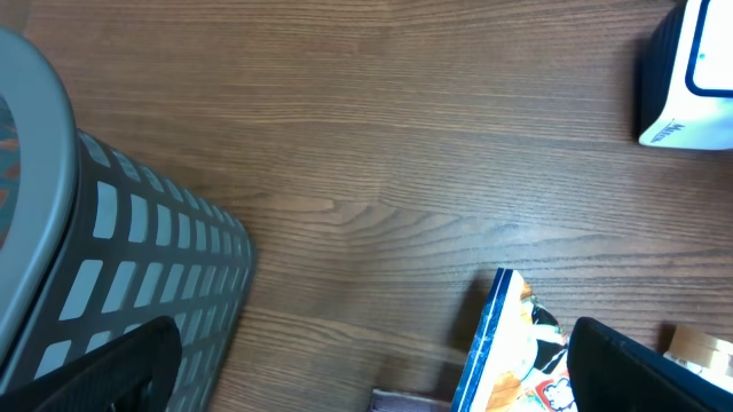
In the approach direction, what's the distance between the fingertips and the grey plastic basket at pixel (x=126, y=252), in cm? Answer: 8
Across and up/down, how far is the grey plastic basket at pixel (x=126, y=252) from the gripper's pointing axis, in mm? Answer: left: 120, down: 29
